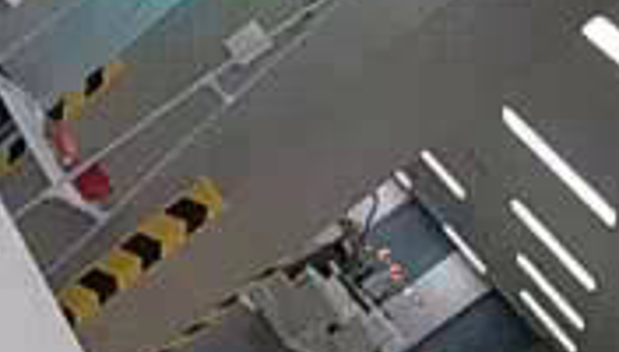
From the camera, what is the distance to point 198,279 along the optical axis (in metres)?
2.772

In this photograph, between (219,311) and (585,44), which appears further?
(585,44)

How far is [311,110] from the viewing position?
241.5cm

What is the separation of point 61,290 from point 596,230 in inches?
226.80

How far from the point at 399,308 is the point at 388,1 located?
473.38 inches

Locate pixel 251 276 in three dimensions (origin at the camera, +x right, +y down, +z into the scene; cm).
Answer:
(-23.5, 39.9, 302.6)

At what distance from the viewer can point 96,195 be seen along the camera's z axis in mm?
2320

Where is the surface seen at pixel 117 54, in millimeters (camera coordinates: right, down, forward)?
(-681, -431, 2688)

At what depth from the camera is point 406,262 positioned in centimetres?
1428.1

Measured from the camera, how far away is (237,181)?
7.960 ft

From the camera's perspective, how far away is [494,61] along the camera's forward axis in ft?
9.417

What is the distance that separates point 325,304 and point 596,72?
3.496 m

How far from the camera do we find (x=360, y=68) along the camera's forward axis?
241.2cm

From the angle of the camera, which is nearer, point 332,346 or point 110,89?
point 110,89

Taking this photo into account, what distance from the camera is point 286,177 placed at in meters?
2.588

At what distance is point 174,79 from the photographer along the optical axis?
8.501 ft

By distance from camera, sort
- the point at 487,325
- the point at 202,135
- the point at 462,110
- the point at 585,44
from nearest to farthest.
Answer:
the point at 202,135, the point at 462,110, the point at 585,44, the point at 487,325

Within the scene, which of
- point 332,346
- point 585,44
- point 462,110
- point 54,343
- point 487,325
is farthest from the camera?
point 487,325

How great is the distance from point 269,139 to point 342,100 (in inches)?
10.03

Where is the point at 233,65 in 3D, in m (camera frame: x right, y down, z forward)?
(-0.249, -0.349, 2.478)

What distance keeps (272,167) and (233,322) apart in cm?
355.4

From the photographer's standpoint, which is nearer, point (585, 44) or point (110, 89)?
point (110, 89)

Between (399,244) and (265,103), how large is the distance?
12.026m
